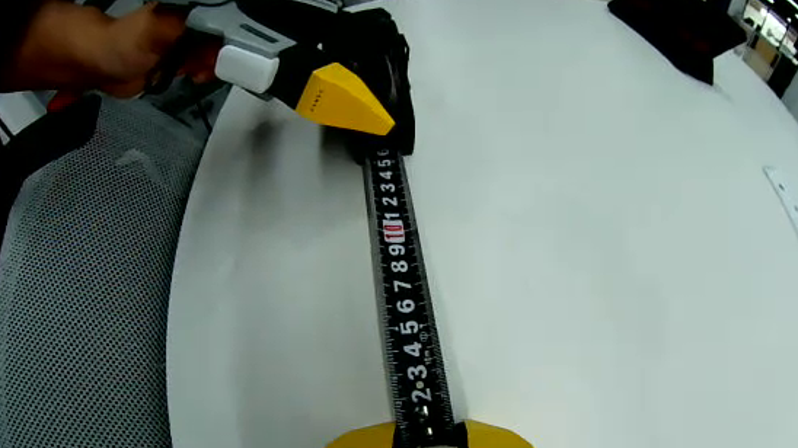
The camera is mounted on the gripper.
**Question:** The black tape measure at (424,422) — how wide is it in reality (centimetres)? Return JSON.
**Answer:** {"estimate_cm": 2}

